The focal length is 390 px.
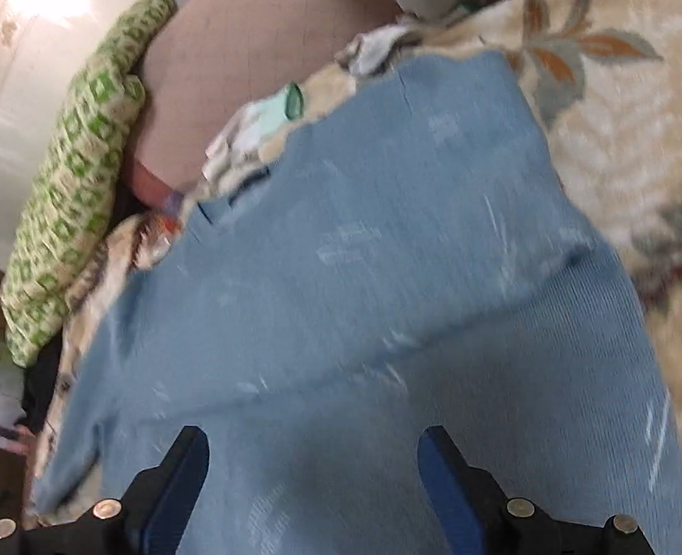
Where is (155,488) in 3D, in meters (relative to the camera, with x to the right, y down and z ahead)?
(-0.043, 0.048, 0.073)

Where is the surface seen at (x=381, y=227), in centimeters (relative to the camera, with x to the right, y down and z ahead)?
(2.6, -3.2, 24.6)

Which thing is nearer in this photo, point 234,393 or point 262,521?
point 262,521

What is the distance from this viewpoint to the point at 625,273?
0.434 ft

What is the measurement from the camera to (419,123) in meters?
0.267

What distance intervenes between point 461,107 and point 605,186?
0.115 m

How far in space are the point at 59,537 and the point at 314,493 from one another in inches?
5.72

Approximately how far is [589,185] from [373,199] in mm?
144

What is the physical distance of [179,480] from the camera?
0.269 feet

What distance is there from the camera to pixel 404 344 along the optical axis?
19.3 centimetres

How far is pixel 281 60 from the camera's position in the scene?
429mm

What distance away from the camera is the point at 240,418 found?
245 millimetres

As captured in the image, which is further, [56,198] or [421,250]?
[56,198]

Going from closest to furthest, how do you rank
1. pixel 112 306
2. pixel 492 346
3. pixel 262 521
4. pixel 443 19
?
pixel 492 346 → pixel 262 521 → pixel 443 19 → pixel 112 306

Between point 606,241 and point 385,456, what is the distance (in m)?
0.144

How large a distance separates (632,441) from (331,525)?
0.143 metres

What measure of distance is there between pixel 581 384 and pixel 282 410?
0.169m

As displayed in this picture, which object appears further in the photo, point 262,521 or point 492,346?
point 262,521

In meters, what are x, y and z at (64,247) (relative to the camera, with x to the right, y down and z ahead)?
(-0.455, -0.064, 0.524)

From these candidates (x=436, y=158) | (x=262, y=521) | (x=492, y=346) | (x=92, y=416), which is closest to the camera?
(x=492, y=346)

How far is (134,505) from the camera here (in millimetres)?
66

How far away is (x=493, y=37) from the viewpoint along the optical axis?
26.5 cm

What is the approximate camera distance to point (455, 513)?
7.5cm
